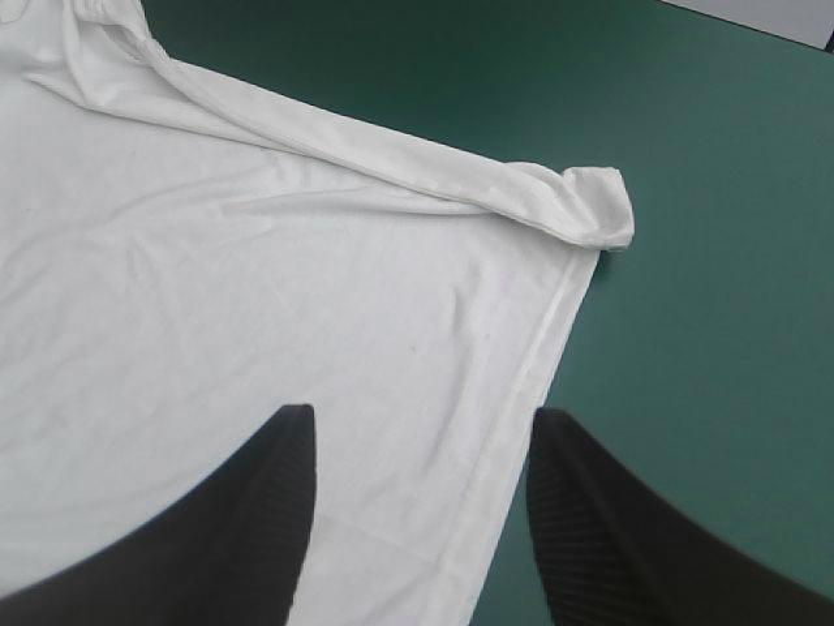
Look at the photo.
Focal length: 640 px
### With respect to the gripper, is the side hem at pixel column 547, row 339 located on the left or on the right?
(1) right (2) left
1

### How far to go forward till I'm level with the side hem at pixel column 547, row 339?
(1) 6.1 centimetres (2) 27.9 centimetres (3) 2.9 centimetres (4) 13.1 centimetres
2

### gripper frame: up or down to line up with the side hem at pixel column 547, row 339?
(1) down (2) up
1

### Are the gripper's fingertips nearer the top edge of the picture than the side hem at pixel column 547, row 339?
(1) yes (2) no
2

